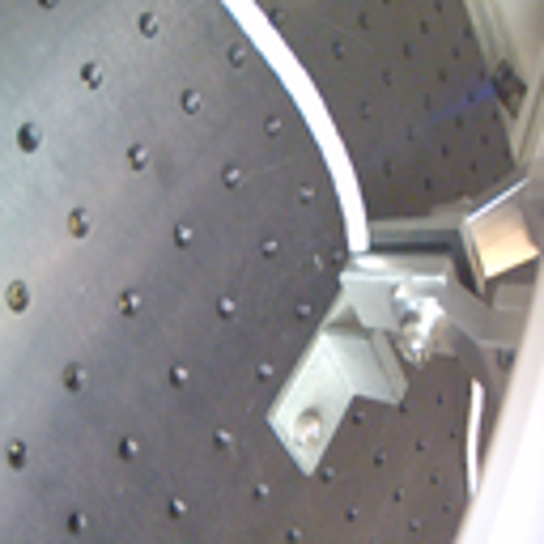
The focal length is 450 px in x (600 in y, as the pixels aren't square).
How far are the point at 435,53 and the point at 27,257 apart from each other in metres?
0.23

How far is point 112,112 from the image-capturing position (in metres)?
0.13

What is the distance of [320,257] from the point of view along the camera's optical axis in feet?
0.60

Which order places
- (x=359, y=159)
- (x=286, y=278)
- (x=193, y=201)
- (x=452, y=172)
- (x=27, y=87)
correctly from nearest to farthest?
(x=27, y=87) < (x=193, y=201) < (x=286, y=278) < (x=359, y=159) < (x=452, y=172)

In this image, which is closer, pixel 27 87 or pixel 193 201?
pixel 27 87

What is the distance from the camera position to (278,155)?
0.17m

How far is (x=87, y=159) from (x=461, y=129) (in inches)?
8.67

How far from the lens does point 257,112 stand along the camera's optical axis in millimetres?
165

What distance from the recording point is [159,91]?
0.14 metres

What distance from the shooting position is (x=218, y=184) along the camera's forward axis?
155mm

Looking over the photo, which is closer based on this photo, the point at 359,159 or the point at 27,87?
the point at 27,87

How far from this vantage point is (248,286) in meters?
0.16

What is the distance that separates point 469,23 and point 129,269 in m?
0.26

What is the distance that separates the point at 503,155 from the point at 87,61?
0.923ft

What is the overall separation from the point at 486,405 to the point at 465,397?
0.108ft

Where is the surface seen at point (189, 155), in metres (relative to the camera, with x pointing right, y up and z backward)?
(-0.027, 0.030, -0.148)

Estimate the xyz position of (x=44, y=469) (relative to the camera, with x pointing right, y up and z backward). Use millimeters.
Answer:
(-67, -45, -118)

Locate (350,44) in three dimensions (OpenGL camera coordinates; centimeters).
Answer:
(3.8, 7.9, -19.6)

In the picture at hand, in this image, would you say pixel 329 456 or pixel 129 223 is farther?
pixel 329 456

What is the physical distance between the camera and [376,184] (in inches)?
8.05

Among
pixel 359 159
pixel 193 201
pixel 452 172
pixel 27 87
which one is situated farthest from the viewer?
pixel 452 172

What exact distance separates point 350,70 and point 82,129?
0.403ft

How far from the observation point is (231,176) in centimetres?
15.9
